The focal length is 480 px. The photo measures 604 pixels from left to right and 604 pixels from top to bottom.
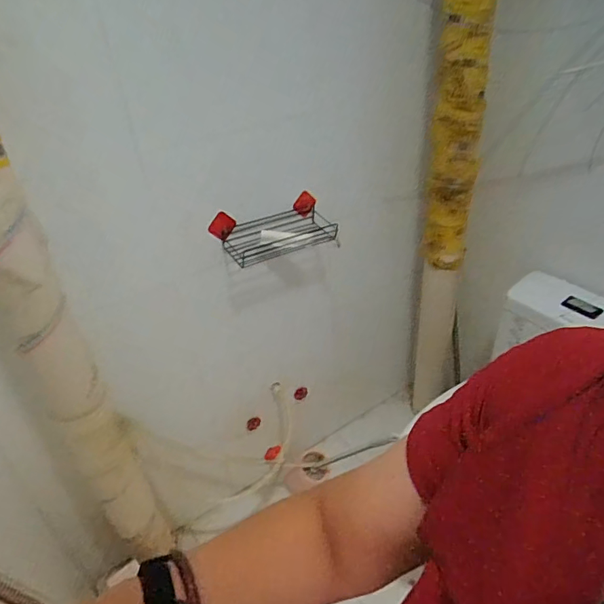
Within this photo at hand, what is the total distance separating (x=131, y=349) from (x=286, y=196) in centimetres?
61.3

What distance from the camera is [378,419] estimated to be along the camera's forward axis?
76.24 inches

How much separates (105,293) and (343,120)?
0.741 m

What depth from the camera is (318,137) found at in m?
1.156

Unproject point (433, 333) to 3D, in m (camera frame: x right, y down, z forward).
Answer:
(0.493, 0.118, 1.777)

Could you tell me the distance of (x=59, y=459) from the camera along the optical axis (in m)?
1.123

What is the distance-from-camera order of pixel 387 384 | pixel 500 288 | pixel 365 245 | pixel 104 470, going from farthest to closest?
pixel 387 384, pixel 500 288, pixel 365 245, pixel 104 470

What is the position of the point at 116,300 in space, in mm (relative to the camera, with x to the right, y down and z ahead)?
(-494, -3, 1266)

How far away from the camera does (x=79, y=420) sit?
0.998m

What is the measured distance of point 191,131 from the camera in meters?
1.070

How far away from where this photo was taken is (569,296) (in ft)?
4.032

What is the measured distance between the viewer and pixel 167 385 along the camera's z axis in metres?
1.430

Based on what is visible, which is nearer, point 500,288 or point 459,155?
point 459,155

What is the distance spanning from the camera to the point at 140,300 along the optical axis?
1289 millimetres

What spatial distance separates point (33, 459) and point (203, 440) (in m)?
0.535

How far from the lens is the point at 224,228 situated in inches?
46.00

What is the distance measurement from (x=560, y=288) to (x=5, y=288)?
129.6 cm

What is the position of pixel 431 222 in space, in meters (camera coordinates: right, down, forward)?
(0.391, -0.238, 1.430)

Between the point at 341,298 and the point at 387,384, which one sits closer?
the point at 341,298

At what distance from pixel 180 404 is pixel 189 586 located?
1.167 meters

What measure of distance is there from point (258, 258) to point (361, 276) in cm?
38.1

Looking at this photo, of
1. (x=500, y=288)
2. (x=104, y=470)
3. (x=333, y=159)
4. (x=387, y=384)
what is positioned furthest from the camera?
(x=387, y=384)
